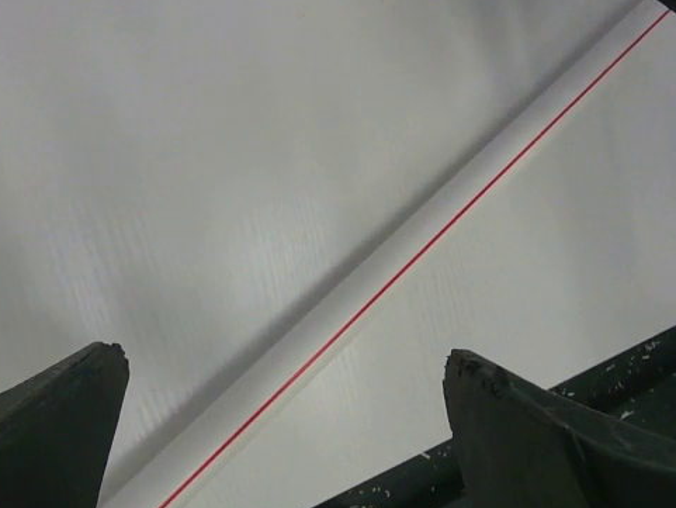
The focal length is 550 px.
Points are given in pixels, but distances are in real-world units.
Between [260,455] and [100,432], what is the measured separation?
6.23 inches

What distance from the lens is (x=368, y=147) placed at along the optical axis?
0.306m

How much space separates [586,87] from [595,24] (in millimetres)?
67

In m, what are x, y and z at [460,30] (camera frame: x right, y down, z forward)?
(0.071, -0.131, 0.340)

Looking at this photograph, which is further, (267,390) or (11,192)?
(267,390)

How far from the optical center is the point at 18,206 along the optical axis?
220 mm

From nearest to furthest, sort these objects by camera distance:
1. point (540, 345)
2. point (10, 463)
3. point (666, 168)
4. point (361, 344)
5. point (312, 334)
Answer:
1. point (10, 463)
2. point (312, 334)
3. point (361, 344)
4. point (540, 345)
5. point (666, 168)

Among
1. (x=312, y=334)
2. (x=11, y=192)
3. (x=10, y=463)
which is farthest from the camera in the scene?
(x=312, y=334)

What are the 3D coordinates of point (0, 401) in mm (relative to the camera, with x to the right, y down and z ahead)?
(-62, 27, 94)

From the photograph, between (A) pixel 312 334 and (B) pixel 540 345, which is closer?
(A) pixel 312 334

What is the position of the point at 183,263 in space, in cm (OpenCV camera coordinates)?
(-7.2, 0.5, 25.4)

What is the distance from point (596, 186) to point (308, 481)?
279 millimetres

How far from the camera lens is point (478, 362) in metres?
0.127

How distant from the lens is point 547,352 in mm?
373

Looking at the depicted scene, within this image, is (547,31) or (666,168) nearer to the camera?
(547,31)

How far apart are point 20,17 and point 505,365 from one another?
0.319m

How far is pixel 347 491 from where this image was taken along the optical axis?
0.976ft

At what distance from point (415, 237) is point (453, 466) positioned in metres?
0.149

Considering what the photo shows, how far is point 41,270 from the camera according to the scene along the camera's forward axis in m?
0.223

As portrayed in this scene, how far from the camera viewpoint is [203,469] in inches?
9.17

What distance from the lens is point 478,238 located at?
1.129 ft

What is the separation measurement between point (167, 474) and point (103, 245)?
0.344 feet

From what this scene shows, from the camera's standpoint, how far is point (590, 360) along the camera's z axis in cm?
39.5
